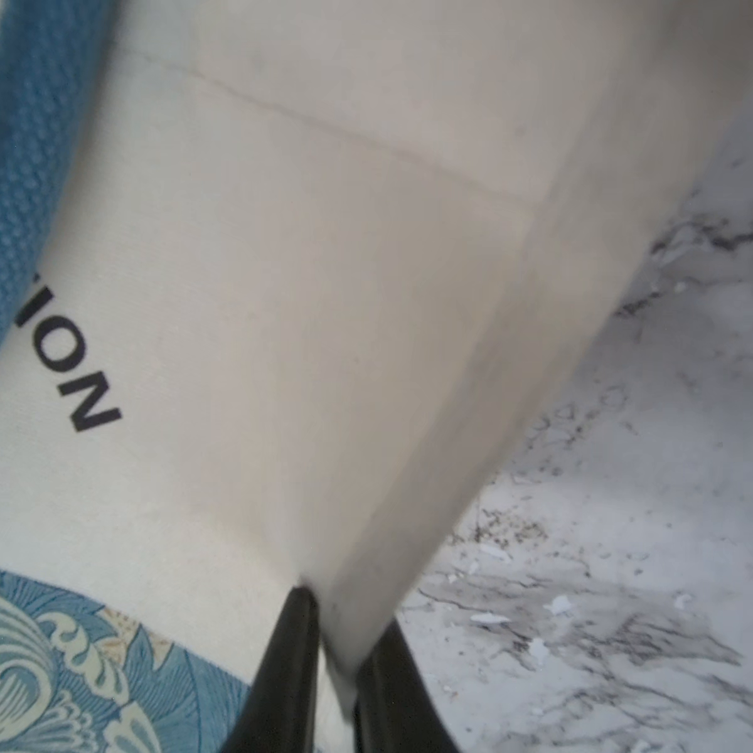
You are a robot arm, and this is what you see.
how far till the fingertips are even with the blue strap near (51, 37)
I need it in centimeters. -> 1.7 cm
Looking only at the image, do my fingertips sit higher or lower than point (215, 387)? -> lower
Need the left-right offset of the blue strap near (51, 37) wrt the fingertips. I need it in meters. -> 0.043 m to the left
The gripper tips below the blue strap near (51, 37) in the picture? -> yes
